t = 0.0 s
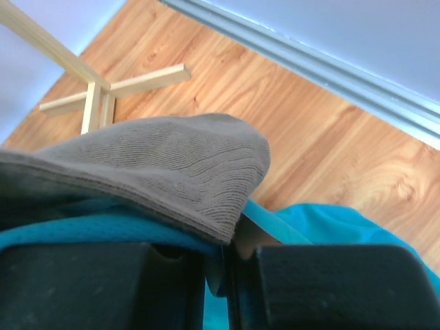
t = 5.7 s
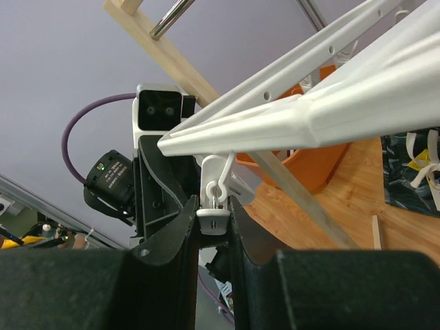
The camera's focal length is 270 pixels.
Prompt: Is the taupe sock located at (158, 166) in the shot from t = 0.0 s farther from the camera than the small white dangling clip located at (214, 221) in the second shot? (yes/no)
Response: No

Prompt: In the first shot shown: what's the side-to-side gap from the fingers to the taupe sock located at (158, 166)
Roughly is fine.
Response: Left: 0.02 m

